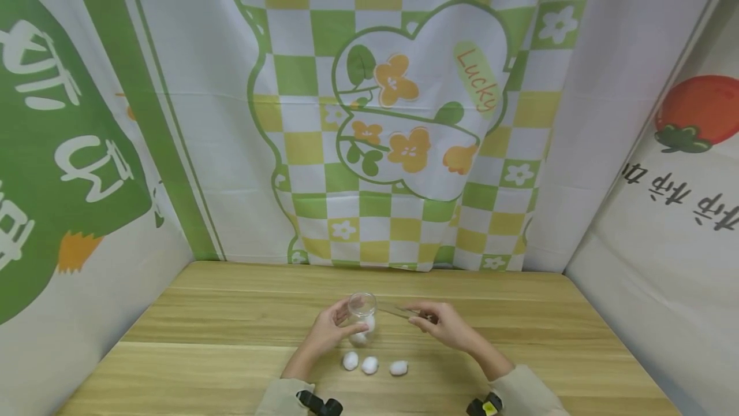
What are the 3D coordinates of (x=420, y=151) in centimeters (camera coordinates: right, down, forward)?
(8.2, -12.2, 55.5)

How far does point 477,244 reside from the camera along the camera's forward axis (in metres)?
0.719

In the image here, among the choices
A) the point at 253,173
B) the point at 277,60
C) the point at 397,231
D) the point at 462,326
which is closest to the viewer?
the point at 462,326

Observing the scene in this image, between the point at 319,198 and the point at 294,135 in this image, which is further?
the point at 319,198

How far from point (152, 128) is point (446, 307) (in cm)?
65.8

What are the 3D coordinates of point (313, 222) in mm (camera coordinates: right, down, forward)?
(-148, 40, 646)

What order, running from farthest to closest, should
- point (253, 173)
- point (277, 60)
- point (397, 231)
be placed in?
point (397, 231) > point (253, 173) > point (277, 60)

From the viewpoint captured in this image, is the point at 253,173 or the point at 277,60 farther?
the point at 253,173

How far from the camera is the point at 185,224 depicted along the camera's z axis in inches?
26.90

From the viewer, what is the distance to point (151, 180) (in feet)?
1.983

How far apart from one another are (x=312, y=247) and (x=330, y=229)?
9.2cm

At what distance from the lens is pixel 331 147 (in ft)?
1.883

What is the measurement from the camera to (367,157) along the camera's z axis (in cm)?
57.9

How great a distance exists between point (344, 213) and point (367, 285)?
0.209 meters

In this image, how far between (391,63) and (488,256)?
0.547 meters

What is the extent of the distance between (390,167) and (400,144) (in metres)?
0.057

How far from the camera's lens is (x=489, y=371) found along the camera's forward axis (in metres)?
0.398

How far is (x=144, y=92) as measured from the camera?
20.19 inches

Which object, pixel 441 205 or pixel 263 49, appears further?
pixel 441 205

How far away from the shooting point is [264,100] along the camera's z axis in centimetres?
49.5

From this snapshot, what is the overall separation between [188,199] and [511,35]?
0.721 metres

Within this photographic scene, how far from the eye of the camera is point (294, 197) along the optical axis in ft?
1.998

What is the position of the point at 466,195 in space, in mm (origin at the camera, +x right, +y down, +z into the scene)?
(206, -31, 665)
